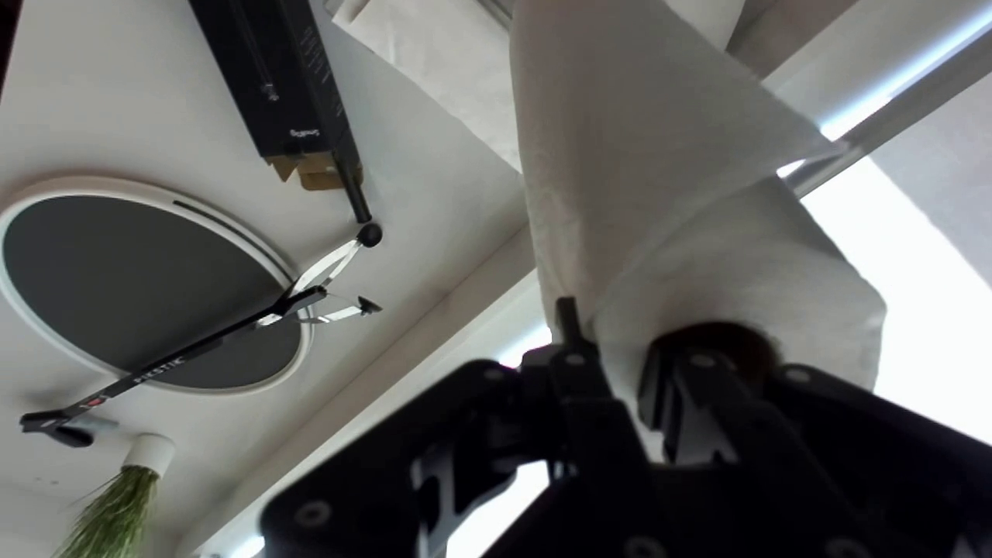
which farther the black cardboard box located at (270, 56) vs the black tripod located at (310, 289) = black tripod
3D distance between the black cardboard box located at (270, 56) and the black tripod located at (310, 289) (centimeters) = 33
